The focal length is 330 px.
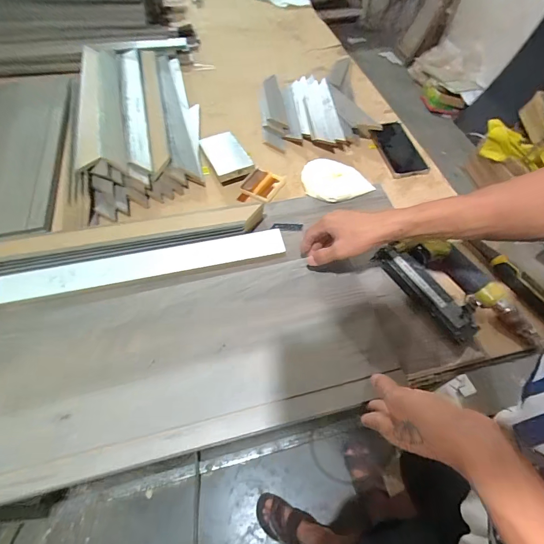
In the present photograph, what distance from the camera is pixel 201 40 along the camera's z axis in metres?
1.041

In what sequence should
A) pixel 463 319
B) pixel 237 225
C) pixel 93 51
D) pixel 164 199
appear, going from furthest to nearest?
1. pixel 93 51
2. pixel 164 199
3. pixel 237 225
4. pixel 463 319

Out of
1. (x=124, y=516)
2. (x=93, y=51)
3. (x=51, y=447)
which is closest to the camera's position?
(x=51, y=447)

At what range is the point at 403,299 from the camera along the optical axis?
1.691ft

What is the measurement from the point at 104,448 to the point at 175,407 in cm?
8.7

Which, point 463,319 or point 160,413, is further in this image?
point 463,319

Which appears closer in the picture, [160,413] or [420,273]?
[160,413]

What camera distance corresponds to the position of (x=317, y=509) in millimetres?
1049

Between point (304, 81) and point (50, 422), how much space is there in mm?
875

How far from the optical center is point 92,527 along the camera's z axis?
1033 millimetres

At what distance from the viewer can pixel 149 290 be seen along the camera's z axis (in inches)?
20.22

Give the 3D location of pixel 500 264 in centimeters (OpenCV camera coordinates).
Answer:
(36.3, -1.2, 53.0)

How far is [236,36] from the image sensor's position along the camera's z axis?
3.322 ft

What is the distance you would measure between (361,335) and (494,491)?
9.50 inches

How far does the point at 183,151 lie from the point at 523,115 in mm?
1877

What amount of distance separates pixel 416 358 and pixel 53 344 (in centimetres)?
50.4

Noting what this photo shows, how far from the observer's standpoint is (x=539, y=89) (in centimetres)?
167.3

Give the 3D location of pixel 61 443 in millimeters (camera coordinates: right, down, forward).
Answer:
(-245, 200, 388)

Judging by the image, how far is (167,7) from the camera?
115.9 centimetres

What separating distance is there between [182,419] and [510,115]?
2163 mm

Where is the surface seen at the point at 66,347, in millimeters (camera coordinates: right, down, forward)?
(-283, 104, 460)

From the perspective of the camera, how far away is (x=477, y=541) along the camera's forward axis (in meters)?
0.366

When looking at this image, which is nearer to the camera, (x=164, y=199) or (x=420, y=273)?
(x=420, y=273)
